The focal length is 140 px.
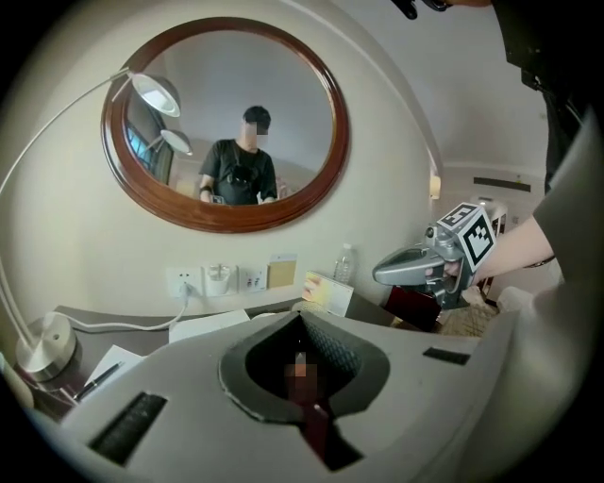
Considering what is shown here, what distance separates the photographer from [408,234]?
1120mm

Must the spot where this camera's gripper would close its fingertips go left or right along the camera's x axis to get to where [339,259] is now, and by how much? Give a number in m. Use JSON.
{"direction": "right", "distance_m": 0.156}

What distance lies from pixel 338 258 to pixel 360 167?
0.43 metres

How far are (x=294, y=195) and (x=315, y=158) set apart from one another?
160 mm

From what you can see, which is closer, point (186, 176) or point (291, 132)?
point (186, 176)

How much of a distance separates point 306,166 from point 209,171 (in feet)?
0.92

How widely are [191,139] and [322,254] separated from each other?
55.3cm

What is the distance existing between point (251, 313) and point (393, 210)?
99.2 centimetres

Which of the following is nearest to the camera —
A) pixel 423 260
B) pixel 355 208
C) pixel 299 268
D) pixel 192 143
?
pixel 423 260

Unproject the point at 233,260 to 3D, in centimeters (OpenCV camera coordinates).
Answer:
(-18.0, 6.3, 37.4)

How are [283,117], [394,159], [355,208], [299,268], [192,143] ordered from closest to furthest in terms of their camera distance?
[192,143], [283,117], [299,268], [355,208], [394,159]

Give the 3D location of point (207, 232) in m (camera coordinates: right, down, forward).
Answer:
(-0.230, -0.014, 0.325)

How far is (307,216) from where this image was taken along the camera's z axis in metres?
0.48

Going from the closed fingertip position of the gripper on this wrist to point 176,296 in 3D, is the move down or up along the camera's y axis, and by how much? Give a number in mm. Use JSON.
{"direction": "down", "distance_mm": 102}

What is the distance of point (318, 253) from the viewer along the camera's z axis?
541 millimetres

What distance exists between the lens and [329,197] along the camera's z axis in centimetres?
52.1

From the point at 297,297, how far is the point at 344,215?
1.263ft

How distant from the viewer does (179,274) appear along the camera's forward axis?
296 mm

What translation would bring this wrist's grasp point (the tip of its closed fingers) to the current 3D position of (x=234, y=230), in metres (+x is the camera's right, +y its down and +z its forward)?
(-0.168, -0.072, 0.230)

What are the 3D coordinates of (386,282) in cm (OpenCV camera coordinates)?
(13.5, 6.8, 19.3)

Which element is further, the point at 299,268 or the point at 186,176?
the point at 299,268

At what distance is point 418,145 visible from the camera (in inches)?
42.56

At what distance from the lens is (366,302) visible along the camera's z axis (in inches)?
20.69

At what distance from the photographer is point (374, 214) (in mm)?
712

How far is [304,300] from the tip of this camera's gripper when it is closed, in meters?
0.43

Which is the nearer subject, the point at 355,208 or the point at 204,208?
the point at 204,208

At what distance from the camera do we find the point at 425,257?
0.17m
